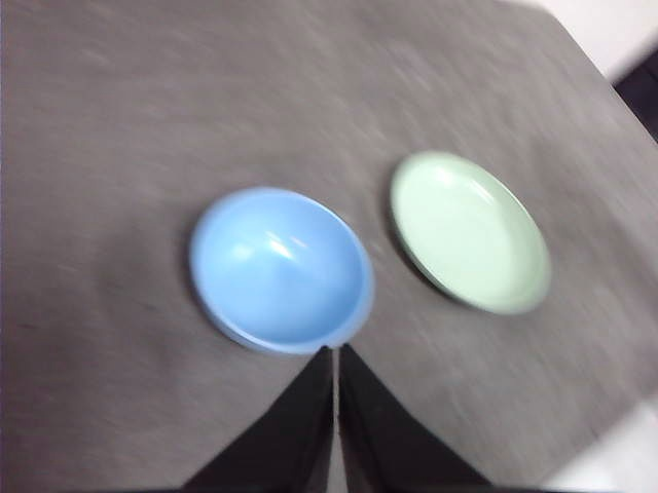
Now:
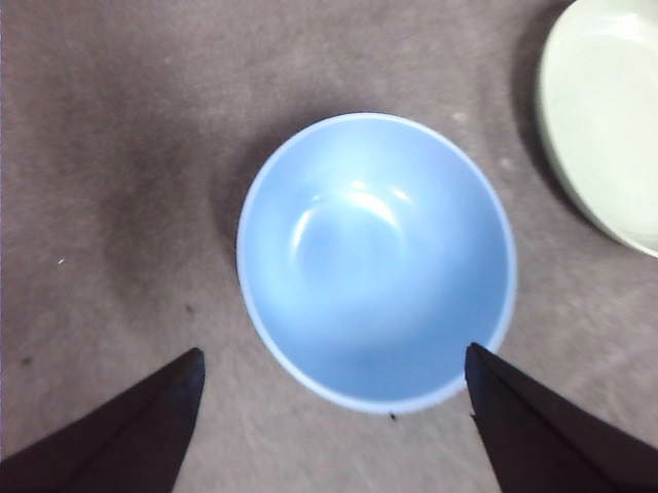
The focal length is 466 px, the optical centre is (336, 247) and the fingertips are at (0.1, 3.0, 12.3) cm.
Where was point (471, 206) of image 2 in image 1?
[344, 255]
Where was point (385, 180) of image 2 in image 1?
[290, 234]
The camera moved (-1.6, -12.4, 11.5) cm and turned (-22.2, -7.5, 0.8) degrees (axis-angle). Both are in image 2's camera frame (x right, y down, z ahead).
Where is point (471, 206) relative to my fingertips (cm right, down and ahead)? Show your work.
Match in image 1: (344, 255)
Lens distortion: small
Without the rotation = (344, 255) rotated by (22.2, 7.5, -0.8) degrees = (408, 64)
Disparity in y = 64 - 206 = -142 px
Pixels from centre = 64 - 247 = -183 px
Depth = (focal length × move down - pixels from centre × move ahead) / disparity = (466 × (-12.4) - (-183) × 11.5) / (-142) = (-5778.4 - (-2104.5)) / (-142) = -3673.9 / (-142) = 25.9 cm
Right of the camera = (x - centre x) × depth / focal length = (471 - 336) × 25.9 / 466 = 7.5 cm
Down from the camera = (y - centre y) × depth / focal length = (206 - 247) × 25.9 / 466 = -2.3 cm
Offset = (right, down, depth) - fingertips = (7.5, -2.3, 25.9) - (0.1, 3.0, 12.3) = (7.4, -5.3, 13.6) cm
Between the fingers? no
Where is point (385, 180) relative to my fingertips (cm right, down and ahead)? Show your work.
Match in image 1: (290, 234)
Lens distortion: small
Without the rotation = (290, 234) rotated by (22.2, 7.5, -0.8) degrees = (349, 42)
Disparity in y = 42 - 180 = -138 px
Pixels from centre = 42 - 247 = -205 px
Depth = (focal length × move down - pixels from centre × move ahead) / disparity = (466 × (-12.4) - (-205) × 11.5) / (-138) = (-5778.4 - (-2357.5)) / (-138) = -3420.9 / (-138) = 24.8 cm
Right of the camera = (x - centre x) × depth / focal length = (385 - 336) × 24.8 / 466 = 2.6 cm
Down from the camera = (y - centre y) × depth / focal length = (180 - 247) × 24.8 / 466 = -3.6 cm
Offset = (right, down, depth) - fingertips = (2.6, -3.6, 24.8) - (0.1, 3.0, 12.3) = (2.5, -6.6, 12.5) cm
Between the fingers? no
